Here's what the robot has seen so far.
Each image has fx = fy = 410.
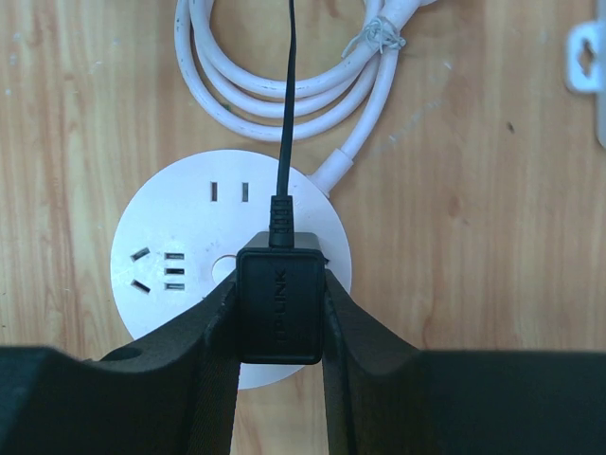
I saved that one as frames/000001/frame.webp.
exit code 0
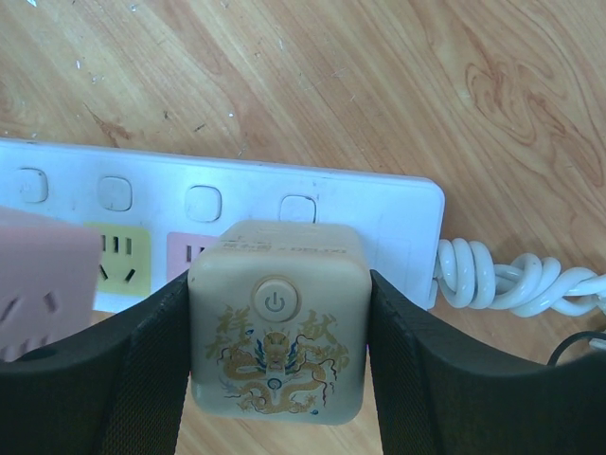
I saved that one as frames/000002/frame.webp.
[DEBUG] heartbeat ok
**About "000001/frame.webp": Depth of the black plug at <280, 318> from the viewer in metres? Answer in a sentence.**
The black plug at <280, 318> sits about 0.119 m away.

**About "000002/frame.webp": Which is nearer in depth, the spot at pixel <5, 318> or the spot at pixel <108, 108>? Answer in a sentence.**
The spot at pixel <5, 318> is closer.

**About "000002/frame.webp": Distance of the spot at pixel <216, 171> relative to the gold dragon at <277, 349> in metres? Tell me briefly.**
0.086 m or so.

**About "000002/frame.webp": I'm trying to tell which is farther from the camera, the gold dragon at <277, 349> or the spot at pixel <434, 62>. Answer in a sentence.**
The spot at pixel <434, 62> is the more distant one.

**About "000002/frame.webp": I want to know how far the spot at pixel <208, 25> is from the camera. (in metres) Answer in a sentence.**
I'd say 0.192 m.

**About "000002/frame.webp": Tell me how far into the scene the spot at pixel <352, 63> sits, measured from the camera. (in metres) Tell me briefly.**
Somewhere near 0.189 m.

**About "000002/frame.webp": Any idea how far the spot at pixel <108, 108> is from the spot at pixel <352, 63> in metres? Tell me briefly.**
Just about 0.125 m.

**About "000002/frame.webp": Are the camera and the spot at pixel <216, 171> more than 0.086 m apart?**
Yep.

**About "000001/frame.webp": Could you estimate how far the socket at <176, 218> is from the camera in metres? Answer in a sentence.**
The depth is 0.167 m.

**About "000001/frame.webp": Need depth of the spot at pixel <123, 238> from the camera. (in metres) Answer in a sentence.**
It's roughly 0.168 m from the lens.

